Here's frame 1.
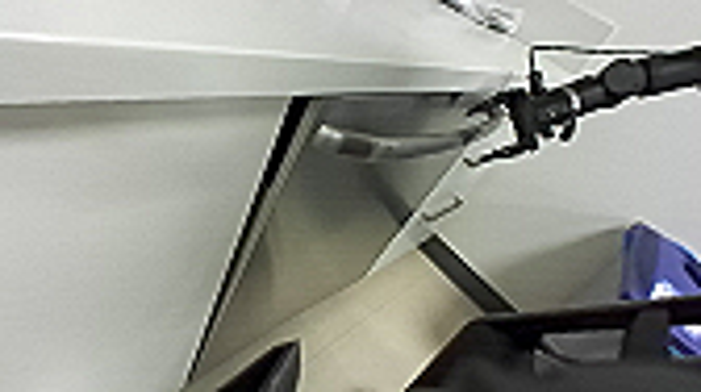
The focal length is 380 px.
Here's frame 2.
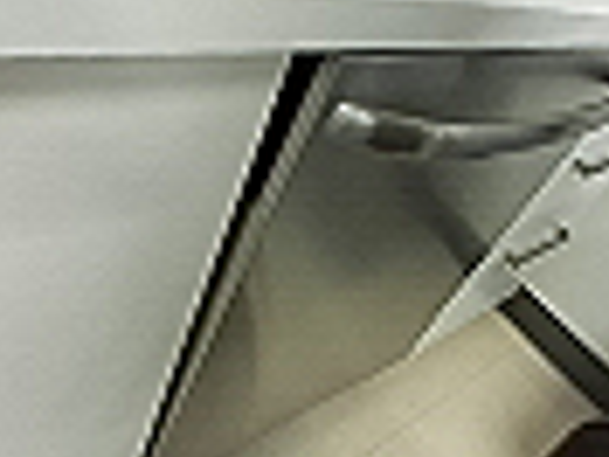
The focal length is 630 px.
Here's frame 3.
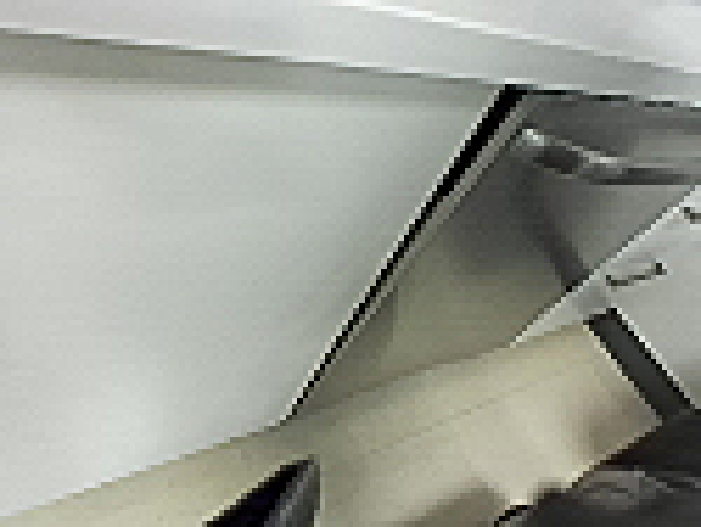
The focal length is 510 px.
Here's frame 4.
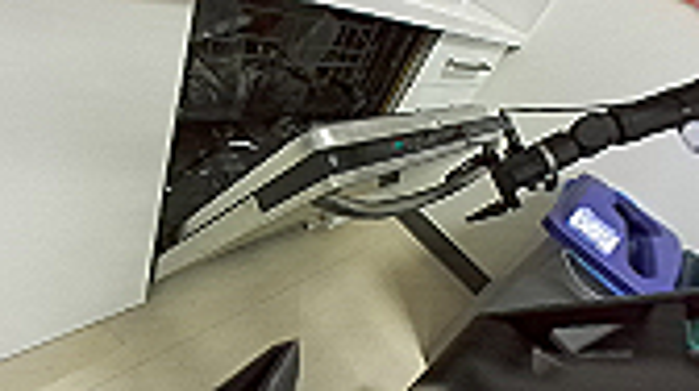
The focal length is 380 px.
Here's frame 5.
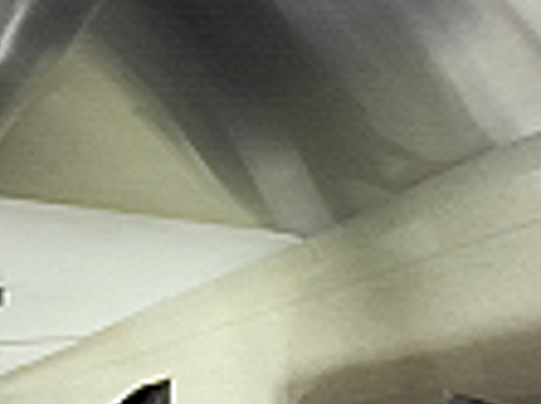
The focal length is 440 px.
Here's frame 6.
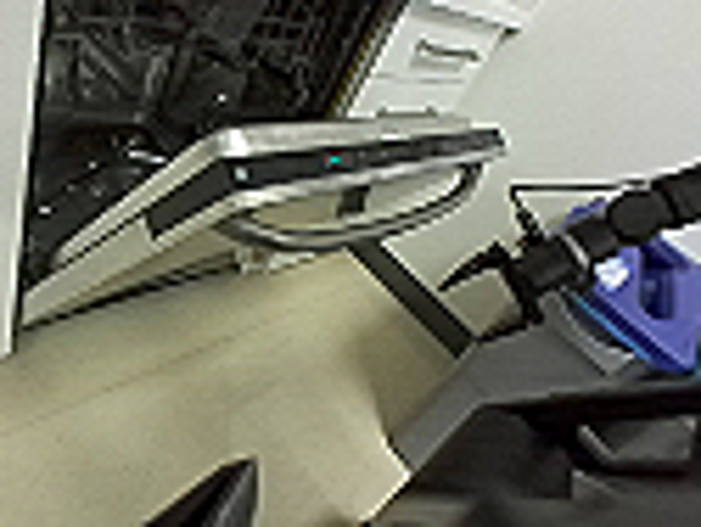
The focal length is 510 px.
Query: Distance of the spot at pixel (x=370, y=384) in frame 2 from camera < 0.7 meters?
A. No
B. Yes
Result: A.
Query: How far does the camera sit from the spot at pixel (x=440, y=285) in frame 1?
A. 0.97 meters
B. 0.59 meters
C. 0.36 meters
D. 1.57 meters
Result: D.
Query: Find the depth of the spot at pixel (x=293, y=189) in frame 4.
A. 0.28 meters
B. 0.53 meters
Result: B.
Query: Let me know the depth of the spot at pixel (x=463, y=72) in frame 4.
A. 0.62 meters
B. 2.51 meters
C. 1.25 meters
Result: C.
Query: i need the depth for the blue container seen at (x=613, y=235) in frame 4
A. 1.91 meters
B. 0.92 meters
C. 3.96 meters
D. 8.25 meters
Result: B.
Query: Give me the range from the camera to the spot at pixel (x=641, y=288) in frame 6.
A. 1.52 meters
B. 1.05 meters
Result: B.
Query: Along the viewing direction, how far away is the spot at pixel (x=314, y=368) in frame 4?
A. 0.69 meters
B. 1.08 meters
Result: B.
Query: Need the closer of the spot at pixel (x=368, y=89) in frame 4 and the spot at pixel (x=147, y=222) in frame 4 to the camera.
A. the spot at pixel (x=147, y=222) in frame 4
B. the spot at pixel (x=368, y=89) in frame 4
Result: A.
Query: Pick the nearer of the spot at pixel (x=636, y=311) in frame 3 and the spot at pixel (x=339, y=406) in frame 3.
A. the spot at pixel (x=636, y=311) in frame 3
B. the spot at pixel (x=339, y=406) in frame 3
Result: B.
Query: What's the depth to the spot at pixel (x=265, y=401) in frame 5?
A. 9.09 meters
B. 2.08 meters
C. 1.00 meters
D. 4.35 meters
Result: C.
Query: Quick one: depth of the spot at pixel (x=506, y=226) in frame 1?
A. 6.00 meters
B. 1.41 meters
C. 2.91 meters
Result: B.
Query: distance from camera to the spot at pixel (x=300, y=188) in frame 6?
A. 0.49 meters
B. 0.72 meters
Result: A.
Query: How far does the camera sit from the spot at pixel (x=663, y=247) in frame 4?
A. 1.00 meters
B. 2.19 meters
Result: A.
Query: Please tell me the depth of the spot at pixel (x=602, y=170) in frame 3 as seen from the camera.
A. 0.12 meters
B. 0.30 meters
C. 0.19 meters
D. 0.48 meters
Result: D.
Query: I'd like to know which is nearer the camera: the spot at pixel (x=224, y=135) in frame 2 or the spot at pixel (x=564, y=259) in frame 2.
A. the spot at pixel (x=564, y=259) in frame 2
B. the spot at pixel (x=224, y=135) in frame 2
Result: B.
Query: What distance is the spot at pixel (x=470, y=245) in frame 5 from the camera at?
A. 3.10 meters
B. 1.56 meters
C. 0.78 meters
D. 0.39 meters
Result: C.
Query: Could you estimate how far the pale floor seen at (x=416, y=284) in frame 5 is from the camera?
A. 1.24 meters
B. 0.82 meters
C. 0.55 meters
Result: B.
